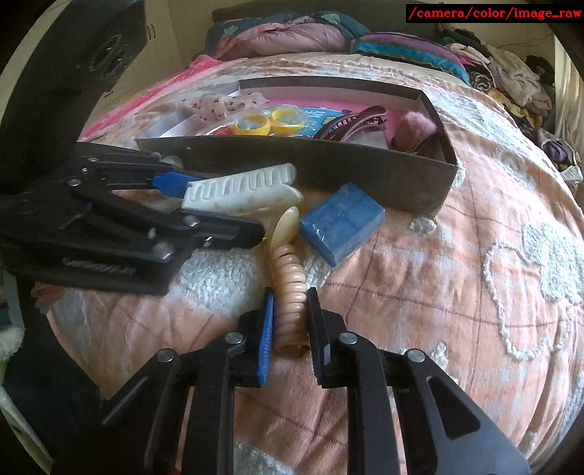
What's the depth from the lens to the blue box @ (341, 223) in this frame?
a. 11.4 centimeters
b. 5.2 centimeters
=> a.
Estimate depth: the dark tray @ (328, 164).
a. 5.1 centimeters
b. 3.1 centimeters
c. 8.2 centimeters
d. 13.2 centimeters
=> d.
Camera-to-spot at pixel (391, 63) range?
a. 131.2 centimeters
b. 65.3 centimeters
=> b.
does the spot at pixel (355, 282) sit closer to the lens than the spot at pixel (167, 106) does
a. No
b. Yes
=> b.
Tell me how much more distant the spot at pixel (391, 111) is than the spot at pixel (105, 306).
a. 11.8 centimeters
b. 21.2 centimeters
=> a.
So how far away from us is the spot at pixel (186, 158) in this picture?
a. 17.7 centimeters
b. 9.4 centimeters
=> a.
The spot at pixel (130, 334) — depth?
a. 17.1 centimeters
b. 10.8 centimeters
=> b.
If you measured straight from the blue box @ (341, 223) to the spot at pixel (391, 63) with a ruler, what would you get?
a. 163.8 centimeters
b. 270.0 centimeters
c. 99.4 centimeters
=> c.
